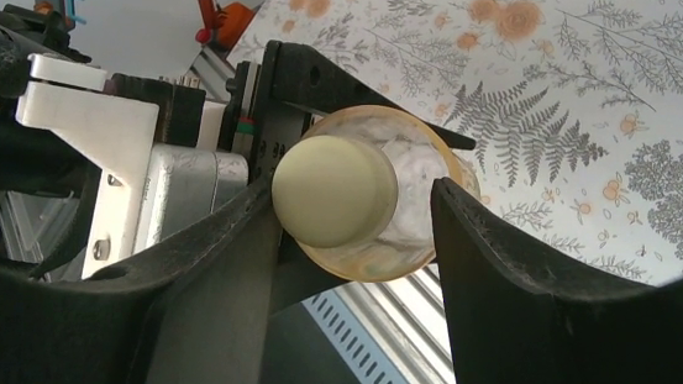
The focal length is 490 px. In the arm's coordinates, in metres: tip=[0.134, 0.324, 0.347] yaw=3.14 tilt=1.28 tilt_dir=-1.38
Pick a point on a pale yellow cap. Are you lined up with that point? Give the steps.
Pale yellow cap: at (332, 183)
Where the gripper would land if lowered straight down: (356, 185)
Gap right in the image ≈ 0.009 m (as if seen from straight overhead; perspective puts the point's pixel left of the landing spot)
Gap up in the image ≈ -0.006 m
Image right, in the arm's axes = (cos(yaw), sin(yaw)) = (cos(3.14), sin(3.14)) = (-1.000, 0.002)
Image up, in the arm's axes = (-sin(yaw), cos(yaw)) = (-0.002, -1.000)
Move = gap right * image right + gap up * image up = 0.009 * (-1.000, 0.002) + (-0.006) * (-0.002, -1.000) = (-0.009, 0.006) m
New position = tip + move = (0.134, 0.324) + (-0.009, 0.006) = (0.125, 0.330) m
Length of the move = sqrt((-0.009)^2 + 0.006^2) = 0.011 m
Lined up (within 0.02 m)? 0.011 < 0.02, so yes
